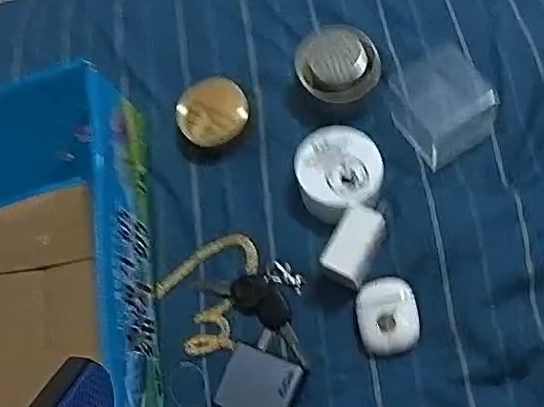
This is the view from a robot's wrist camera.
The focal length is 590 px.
Relative to the white round tin seen at 338,172, the gold round tin seen at 211,112 is, in the camera's directions, 0.118 m to the left, 0.056 m up and 0.054 m forward.
If the white adapter seen at 351,247 were picked up and set down at the open blue cardboard box seen at 10,262, it would have traveled across the image to the left.
The white round tin seen at 338,172 reaches the grey wallet seen at 258,386 after moving, by the camera's directions, 0.060 m to the left, 0.163 m down and 0.045 m back.
The horizontal direction the small white case seen at 385,314 must move in the image to reach the open blue cardboard box seen at 10,262 is left.
The vertical direction in the picture that takes the open blue cardboard box seen at 10,262 to the white round tin seen at 338,172 is up.
